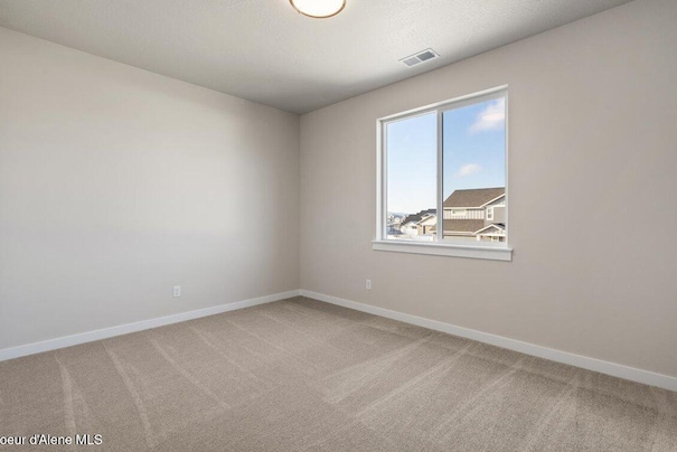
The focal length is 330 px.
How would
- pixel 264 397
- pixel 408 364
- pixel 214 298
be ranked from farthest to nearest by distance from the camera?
pixel 214 298
pixel 408 364
pixel 264 397

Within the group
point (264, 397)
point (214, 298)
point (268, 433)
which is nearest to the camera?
point (268, 433)

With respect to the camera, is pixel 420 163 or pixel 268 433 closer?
pixel 268 433

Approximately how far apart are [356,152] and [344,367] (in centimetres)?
262

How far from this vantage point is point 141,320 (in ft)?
11.4

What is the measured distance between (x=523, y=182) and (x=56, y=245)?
13.6ft

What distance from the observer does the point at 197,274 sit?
3.93 meters

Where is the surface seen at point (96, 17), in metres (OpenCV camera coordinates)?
(-1.86, -1.61, 2.57)

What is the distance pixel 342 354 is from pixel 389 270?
130 centimetres

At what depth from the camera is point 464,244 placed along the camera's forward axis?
10.7ft

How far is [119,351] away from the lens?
114 inches

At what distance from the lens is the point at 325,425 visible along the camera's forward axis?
1.86 m

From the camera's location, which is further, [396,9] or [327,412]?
[396,9]

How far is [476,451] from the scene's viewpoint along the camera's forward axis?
1645 mm

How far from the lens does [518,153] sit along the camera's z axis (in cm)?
285

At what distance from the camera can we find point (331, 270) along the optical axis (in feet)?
15.0

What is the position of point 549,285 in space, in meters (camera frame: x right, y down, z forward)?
(1.73, 0.49, 2.67)

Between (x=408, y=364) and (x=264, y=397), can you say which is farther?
(x=408, y=364)

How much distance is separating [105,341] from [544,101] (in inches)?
174

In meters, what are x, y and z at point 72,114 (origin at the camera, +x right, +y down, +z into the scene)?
(-2.42, -1.02, 3.05)

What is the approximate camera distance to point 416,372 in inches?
97.8

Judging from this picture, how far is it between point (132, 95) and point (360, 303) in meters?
3.40

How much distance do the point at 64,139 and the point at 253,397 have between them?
2.82 meters
